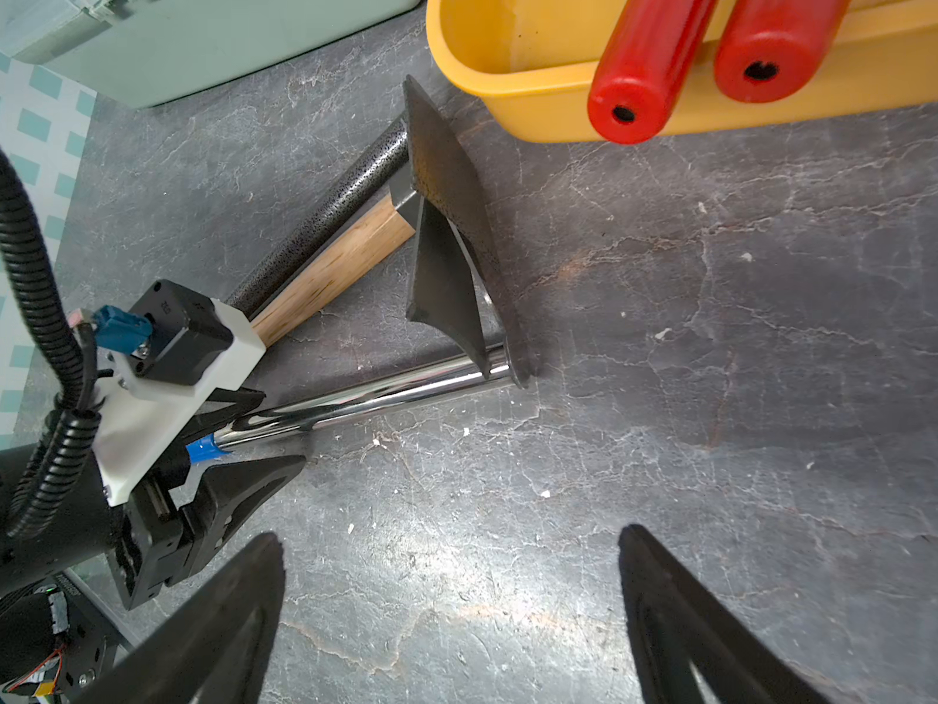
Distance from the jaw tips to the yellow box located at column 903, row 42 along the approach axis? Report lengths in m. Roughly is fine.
About 0.09m
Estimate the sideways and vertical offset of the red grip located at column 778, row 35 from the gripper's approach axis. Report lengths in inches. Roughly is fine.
3in to the right; 4in up
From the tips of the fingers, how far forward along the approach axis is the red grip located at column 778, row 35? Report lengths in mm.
About 63mm
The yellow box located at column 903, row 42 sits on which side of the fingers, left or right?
Right
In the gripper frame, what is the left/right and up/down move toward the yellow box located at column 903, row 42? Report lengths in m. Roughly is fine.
0.14m to the right; 0.11m up
